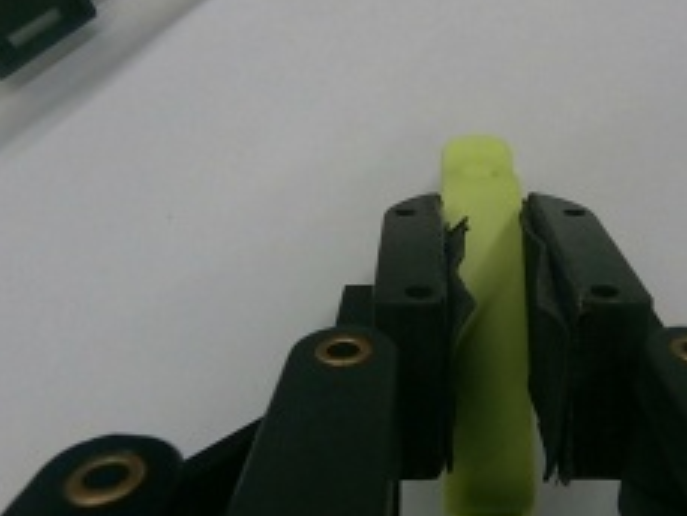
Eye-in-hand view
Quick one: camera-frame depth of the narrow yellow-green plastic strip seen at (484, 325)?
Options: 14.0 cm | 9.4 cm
9.4 cm

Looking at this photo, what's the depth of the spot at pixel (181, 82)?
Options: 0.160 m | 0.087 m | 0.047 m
0.160 m

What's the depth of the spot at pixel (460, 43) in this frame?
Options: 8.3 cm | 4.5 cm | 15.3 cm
15.3 cm

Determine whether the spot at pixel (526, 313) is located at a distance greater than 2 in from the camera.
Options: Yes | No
Yes

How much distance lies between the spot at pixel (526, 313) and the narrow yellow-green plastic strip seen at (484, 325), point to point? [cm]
0.7 cm

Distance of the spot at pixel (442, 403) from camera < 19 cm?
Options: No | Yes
Yes

